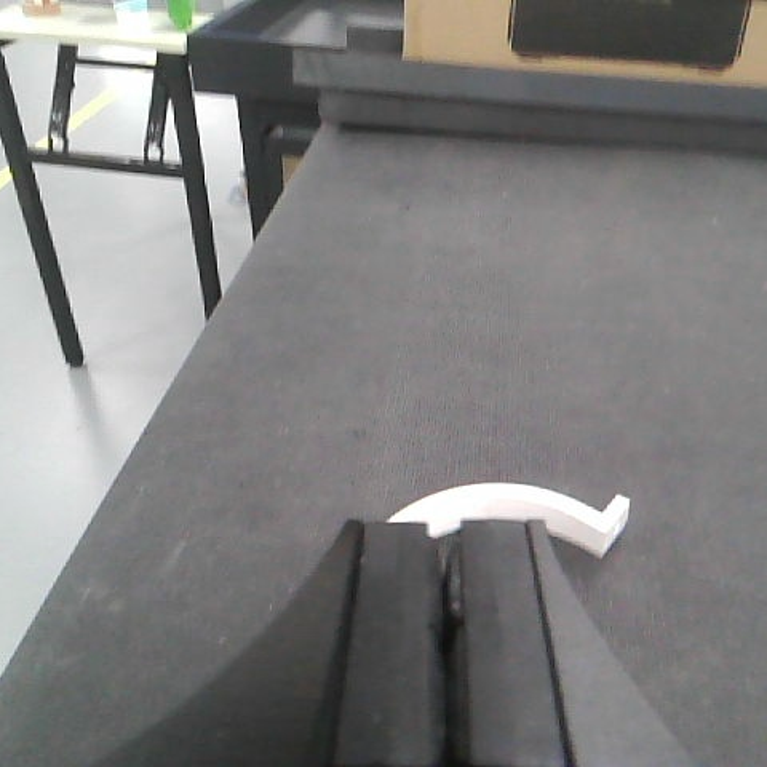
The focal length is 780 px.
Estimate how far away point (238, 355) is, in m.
0.572
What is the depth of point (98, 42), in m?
1.373
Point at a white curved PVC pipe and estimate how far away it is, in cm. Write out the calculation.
Position in the image: (577, 523)
Endpoints: (411, 503), (624, 528)
Size in pixels = √((624 − 411)² + (528 − 503)²) = 214 px
True size ≈ 11.5 cm
Distance from the camera = focal length × true size / size in pixels = 780 × 11.5 / 214 = 41.9 cm
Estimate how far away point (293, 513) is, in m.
0.447
